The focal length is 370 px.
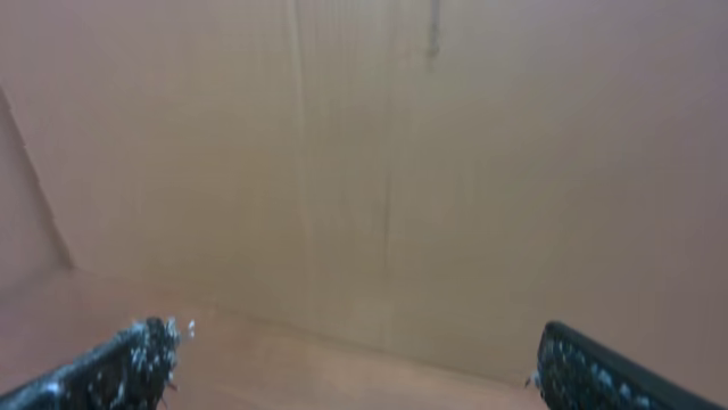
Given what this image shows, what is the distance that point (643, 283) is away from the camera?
478 mm

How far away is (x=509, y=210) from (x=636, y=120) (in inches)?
6.84

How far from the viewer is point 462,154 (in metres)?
0.490

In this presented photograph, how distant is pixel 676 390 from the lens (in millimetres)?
61

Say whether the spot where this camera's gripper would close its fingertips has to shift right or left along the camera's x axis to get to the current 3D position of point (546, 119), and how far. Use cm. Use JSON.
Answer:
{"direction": "right", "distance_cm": 22.3}

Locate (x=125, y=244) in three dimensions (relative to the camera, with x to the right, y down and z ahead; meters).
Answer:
(-0.518, 0.090, 0.807)

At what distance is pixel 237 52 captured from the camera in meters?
0.540

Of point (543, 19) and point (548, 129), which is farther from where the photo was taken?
point (548, 129)

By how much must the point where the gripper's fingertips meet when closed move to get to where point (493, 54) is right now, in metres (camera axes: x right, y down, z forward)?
(0.156, -0.210, 0.337)

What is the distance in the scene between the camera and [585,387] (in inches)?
3.02

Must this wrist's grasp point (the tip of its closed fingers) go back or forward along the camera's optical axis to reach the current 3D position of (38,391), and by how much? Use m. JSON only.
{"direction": "back", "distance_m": 0.036}

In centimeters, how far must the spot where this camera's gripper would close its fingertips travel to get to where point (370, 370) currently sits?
64.3

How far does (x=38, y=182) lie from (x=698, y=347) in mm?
1263

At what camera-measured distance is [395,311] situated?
632 mm

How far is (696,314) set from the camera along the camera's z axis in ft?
1.551

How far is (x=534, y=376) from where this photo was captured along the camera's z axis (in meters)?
0.589

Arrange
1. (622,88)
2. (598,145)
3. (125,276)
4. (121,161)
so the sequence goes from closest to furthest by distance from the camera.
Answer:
1. (622,88)
2. (598,145)
3. (121,161)
4. (125,276)

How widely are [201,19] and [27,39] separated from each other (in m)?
0.397

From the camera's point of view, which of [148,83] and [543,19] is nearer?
[543,19]

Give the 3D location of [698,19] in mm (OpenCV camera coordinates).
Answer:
(331, -179, 358)

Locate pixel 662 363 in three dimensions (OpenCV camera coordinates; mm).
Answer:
(424, 225, 513)

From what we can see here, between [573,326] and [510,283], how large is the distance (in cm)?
11.1

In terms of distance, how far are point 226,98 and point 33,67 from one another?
1.429 feet

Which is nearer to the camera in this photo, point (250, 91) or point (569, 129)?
point (569, 129)

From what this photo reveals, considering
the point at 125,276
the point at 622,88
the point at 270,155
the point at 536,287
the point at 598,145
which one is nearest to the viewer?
the point at 622,88

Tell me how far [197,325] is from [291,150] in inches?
18.86

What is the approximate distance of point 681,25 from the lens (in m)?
0.364
